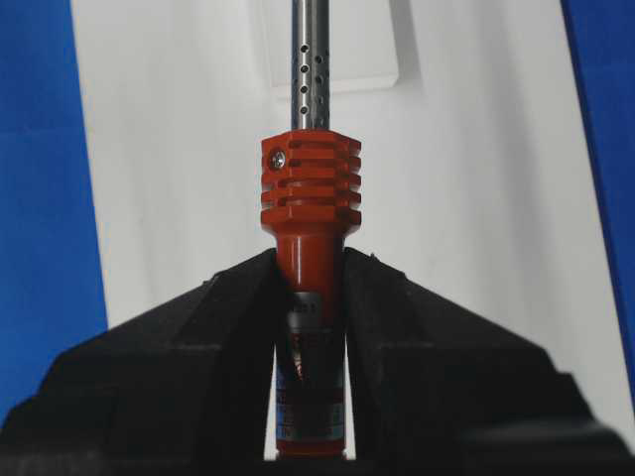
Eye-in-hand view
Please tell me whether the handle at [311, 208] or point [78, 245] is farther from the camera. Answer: point [78, 245]
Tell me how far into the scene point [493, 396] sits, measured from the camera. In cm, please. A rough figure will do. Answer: ~7 centimetres
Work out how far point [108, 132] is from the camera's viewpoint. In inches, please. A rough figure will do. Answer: ~11 inches
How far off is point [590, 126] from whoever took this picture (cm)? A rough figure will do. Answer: ~30 centimetres
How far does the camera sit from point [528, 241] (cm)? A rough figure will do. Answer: ~29 centimetres
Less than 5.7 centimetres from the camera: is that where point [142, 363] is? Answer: no
